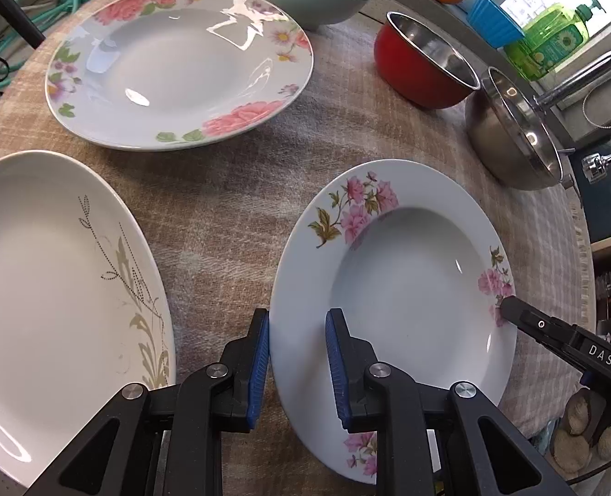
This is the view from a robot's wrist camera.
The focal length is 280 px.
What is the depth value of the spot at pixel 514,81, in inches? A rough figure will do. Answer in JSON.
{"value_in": 15}
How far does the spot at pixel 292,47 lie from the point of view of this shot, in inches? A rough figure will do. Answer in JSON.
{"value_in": 6}
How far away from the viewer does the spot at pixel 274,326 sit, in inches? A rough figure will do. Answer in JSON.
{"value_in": 5}
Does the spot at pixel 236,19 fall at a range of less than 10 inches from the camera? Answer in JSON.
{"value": true}
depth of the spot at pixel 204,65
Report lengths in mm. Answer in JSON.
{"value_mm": 164}
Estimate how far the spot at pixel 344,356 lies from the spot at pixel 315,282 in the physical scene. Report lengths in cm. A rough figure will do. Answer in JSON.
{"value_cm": 5}
